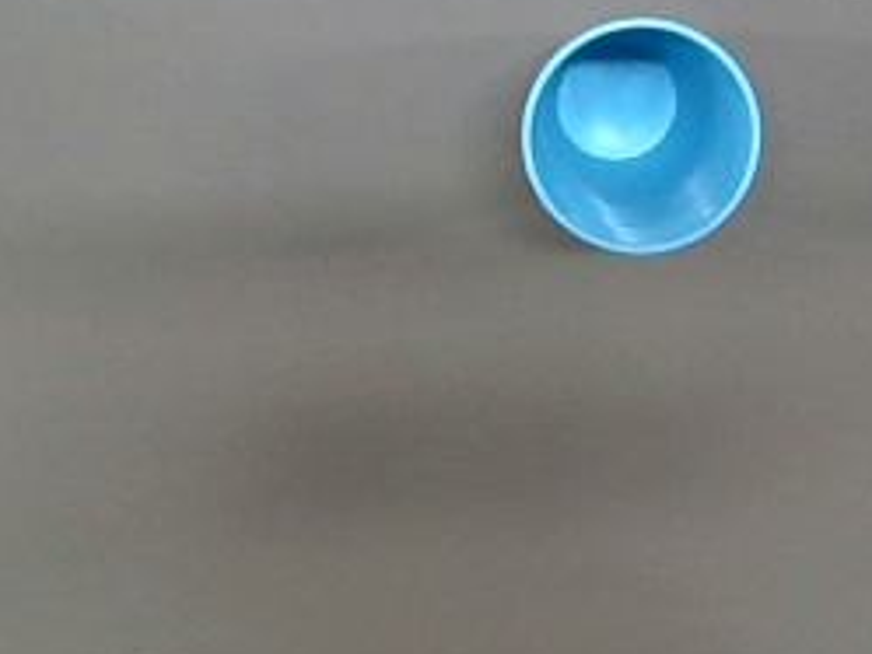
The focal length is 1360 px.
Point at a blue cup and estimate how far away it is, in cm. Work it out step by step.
Location: (642, 124)
Opposite edges: (523, 136), (758, 136)
Size in pixels = 758 - 523 = 235 px
Real size ≈ 9.0 cm
Depth = focal length * real size / size in pixels = 1360 * 9.0 / 235 = 52.1 cm
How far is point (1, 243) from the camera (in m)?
0.549
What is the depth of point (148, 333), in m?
0.558
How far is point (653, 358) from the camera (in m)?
0.565
